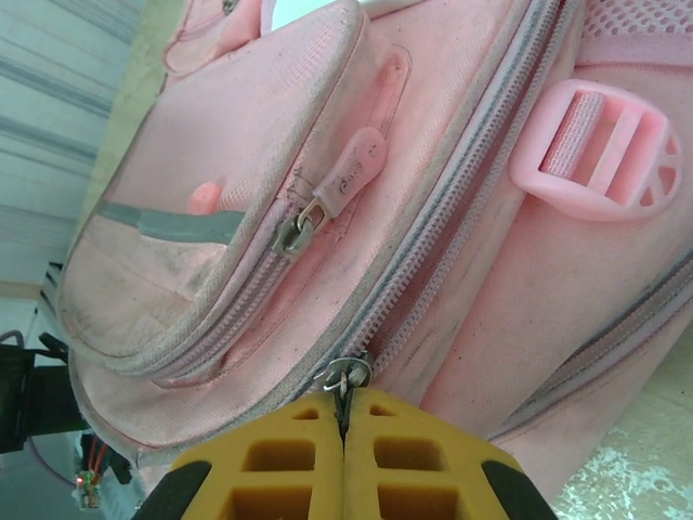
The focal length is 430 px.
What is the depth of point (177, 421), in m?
0.124
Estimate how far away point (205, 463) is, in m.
0.063
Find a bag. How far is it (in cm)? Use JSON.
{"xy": [316, 203], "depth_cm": 10.9}
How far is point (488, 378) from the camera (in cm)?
12.4
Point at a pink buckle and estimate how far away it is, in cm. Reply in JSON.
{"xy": [598, 152], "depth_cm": 10.5}
